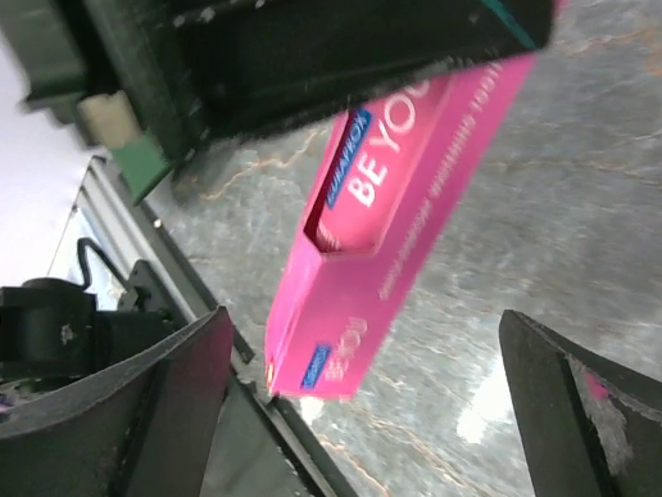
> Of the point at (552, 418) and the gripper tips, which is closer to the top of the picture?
the gripper tips
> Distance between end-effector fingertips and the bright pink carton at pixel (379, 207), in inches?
1.4
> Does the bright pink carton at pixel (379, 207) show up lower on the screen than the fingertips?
no
